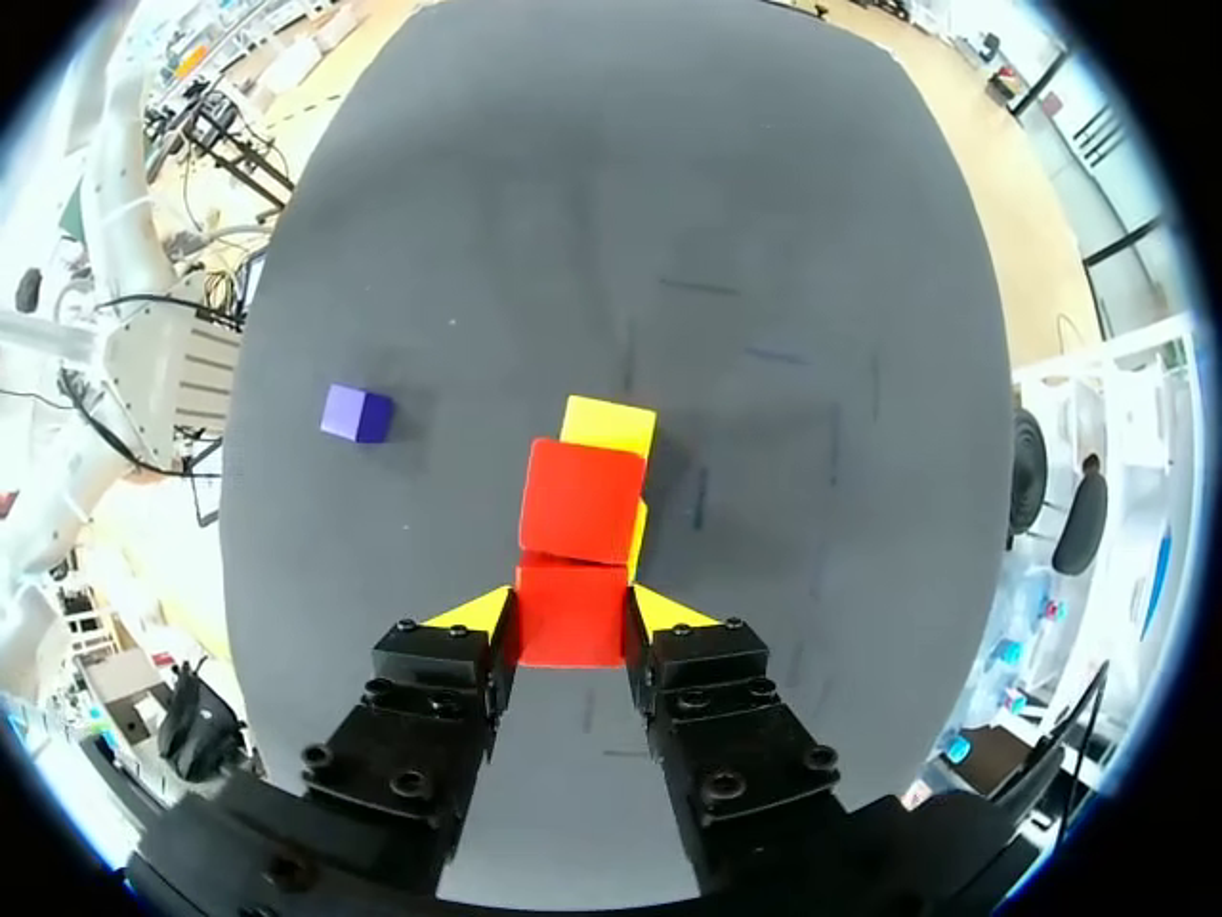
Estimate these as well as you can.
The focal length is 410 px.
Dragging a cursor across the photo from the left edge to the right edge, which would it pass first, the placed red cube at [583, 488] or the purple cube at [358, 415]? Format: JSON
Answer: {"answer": "the purple cube"}
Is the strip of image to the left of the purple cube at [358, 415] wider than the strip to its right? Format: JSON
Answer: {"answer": "no"}
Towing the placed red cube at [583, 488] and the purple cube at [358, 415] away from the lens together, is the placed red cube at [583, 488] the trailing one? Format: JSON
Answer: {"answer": "yes"}
